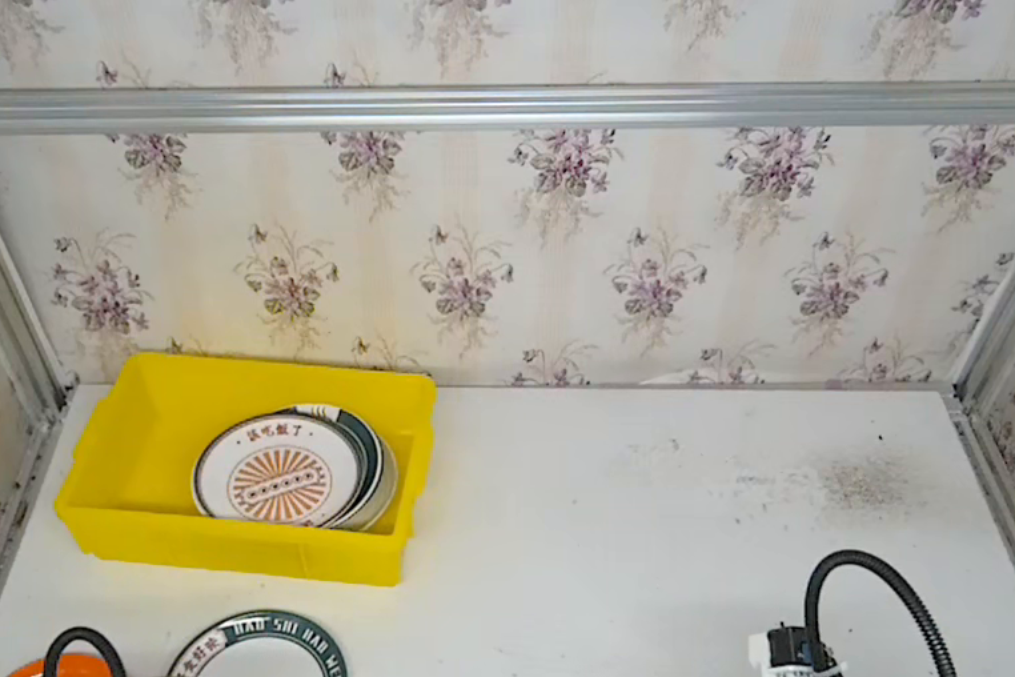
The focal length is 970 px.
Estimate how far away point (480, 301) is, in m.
1.211
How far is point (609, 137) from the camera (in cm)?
106.2
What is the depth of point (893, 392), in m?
1.274
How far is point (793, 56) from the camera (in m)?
0.988
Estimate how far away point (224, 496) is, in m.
1.051
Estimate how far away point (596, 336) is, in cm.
123.9
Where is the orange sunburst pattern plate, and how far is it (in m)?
(284, 469), 1.080 m
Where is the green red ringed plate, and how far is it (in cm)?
(373, 495), 106.7 cm
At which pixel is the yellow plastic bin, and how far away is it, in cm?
(140, 447), 116.7 cm
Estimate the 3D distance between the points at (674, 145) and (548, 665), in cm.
57.8
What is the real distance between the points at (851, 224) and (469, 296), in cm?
45.8
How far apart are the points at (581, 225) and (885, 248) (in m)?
0.365
